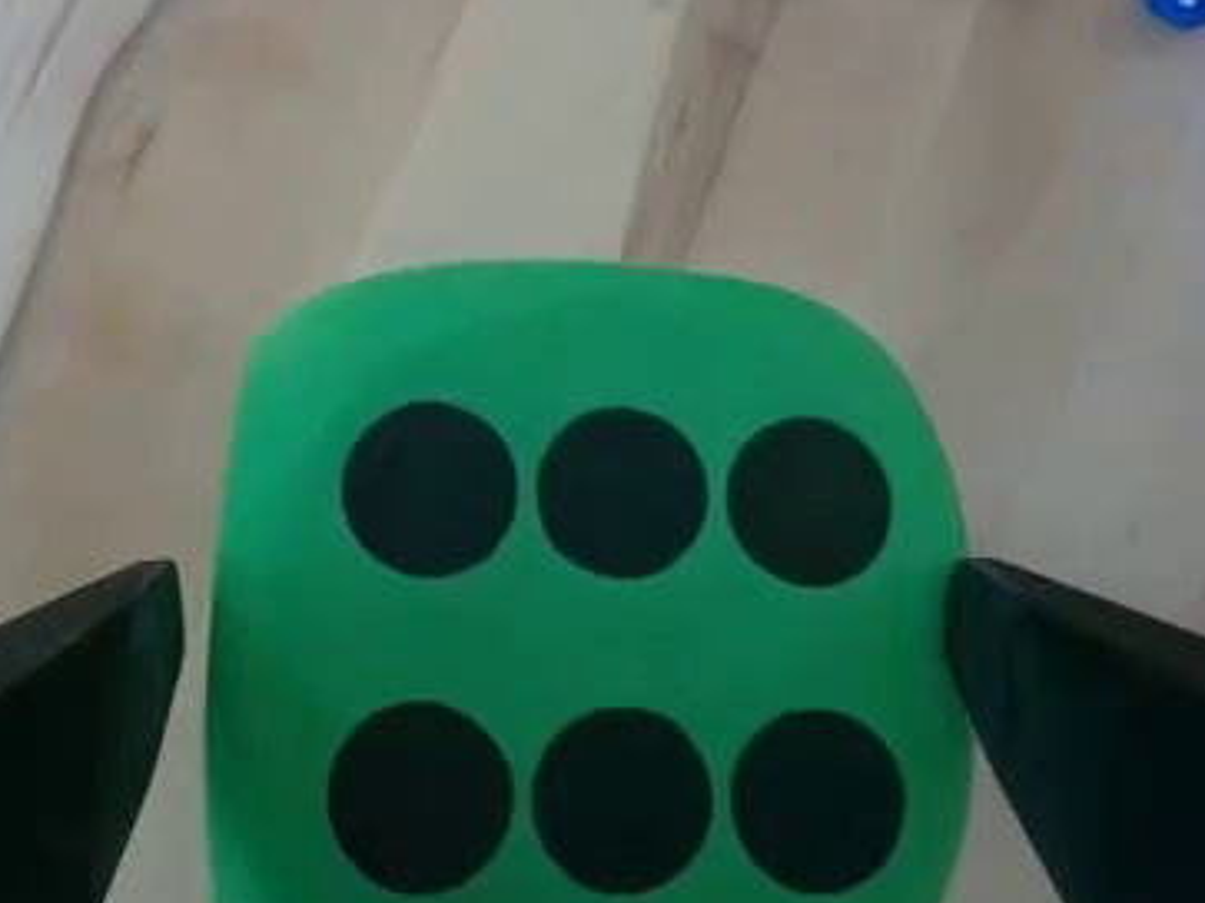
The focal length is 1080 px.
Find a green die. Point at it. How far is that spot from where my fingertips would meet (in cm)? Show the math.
Where the fingertips would meet: at (570, 599), depth ~ 11.0 cm
Green die: at (589, 735), depth ~ 10.1 cm
Ahead = object depth - fingertip depth = 10.1 - 11.0 = -0.9 cm
Right of the fingertips ~ 0.1 cm
Down from the fingertips ~ 1.2 cm
Total distance = sqrt(ahead**2 + right**2 + down**2) = sqrt((-0.9)**2 + 0.1**2 + 1.2**2) = 1.5 cm
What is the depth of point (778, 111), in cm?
19.5
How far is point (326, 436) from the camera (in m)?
0.107
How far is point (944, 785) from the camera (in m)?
0.104
